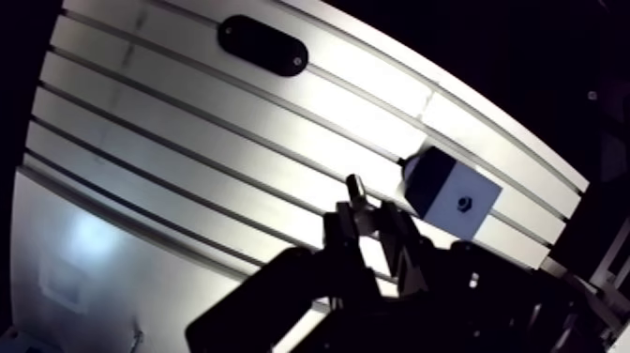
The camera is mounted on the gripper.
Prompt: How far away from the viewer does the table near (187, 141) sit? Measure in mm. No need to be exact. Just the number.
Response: 407

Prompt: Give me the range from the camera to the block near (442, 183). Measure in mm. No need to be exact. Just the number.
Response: 365

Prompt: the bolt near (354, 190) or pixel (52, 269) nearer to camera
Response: bolt near (354, 190)

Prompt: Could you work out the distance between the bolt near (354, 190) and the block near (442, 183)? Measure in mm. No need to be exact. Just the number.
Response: 202

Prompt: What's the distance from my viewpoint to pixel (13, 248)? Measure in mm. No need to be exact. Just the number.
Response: 432

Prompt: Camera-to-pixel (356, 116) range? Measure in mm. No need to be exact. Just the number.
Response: 404

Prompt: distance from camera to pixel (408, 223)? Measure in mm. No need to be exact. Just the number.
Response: 154

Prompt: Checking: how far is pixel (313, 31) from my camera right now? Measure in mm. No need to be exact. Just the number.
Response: 372

